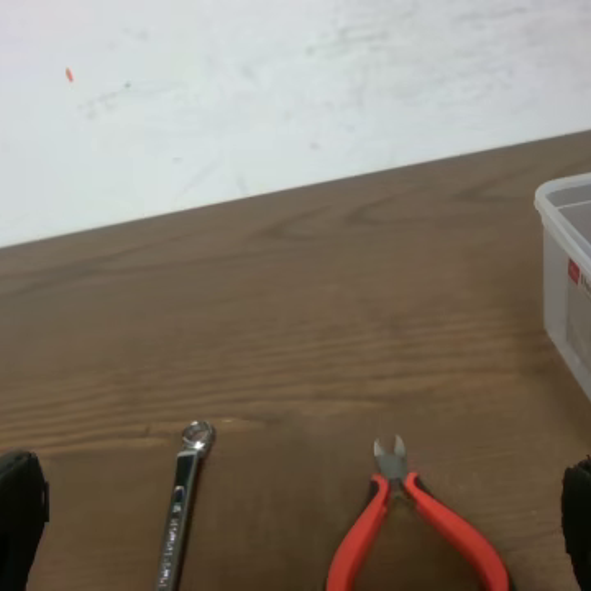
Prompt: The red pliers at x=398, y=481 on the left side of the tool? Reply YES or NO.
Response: NO

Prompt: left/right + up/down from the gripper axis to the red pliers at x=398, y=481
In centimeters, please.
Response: You'd move 4.9 centimeters right and 13.7 centimeters down.

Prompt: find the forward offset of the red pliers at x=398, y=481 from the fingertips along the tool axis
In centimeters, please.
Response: That'd be 13.7 centimeters.

